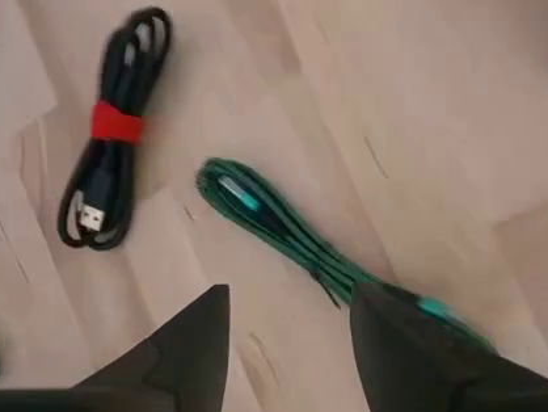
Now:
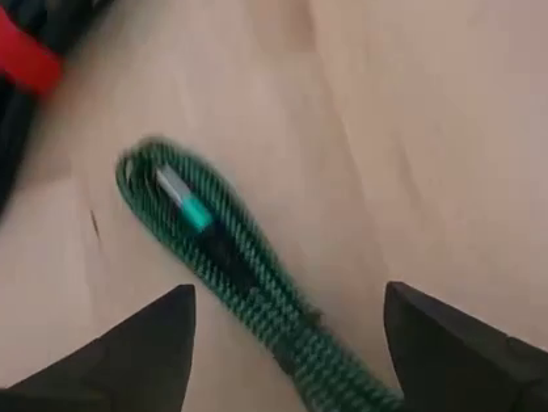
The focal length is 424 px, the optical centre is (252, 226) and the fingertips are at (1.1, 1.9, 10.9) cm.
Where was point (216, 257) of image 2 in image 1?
[266, 224]
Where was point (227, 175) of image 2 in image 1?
[262, 172]
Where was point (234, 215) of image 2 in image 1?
[272, 199]
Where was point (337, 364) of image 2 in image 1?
[345, 271]
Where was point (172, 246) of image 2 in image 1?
[239, 221]
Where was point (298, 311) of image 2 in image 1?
[318, 246]
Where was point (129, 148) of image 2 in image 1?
[200, 168]
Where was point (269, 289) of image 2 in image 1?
[299, 236]
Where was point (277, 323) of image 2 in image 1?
[307, 254]
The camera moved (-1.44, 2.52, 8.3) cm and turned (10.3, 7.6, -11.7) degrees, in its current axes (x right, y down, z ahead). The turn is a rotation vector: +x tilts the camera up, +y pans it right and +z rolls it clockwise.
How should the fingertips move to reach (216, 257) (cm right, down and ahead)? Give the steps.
Match in image 1: (266, 224)
Lens distortion: small
Without the rotation = (266, 224) rotated by (-10.3, -7.6, 11.7) degrees = (202, 298)
Parallax in y = 298 - 257 = 41 px
Pixels from centre = 298 - 226 = 72 px
Depth = (focal length × move down - pixels from centre × move ahead) / parallax = (424 × 2.52 - 72 × 8.3) / 41 = (1068.48 - 597.6) / 41 = 470.88 / 41 = 11.5 cm
Right of the camera = (x - centre x) × depth / focal length = (216 - 252) × 11.5 / 424 = -1.0 cm
Down from the camera = (y - centre y) × depth / focal length = (257 - 226) × 11.5 / 424 = 0.8 cm
From the fingertips = (right, down, depth) - fingertips = (-1.0, 0.8, 11.5) - (1.1, 1.9, 10.9) = (-2.1, -1.1, 0.6) cm
If I closed now, would that point be between the fingertips? maybe
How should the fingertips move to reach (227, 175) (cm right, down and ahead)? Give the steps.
Match in image 1: (262, 172)
Lens distortion: small
Without the rotation = (262, 172) rotated by (-10.3, -7.6, 11.7) degrees = (209, 245)
Parallax in y = 245 - 175 = 70 px
Pixels from centre = 245 - 226 = 19 px
Depth = (focal length × move down - pixels from centre × move ahead) / parallax = (424 × 2.52 - 19 × 8.3) / 70 = (1068.48 - 157.7) / 70 = 910.78 / 70 = 13.0 cm
Right of the camera = (x - centre x) × depth / focal length = (227 - 252) × 13.0 / 424 = -0.8 cm
Down from the camera = (y - centre y) × depth / focal length = (175 - 226) × 13.0 / 424 = -1.6 cm
From the fingertips = (right, down, depth) - fingertips = (-0.8, -1.6, 13.0) - (1.1, 1.9, 10.9) = (-1.9, -3.5, 2.1) cm
If I closed now, would that point be between the fingertips? no
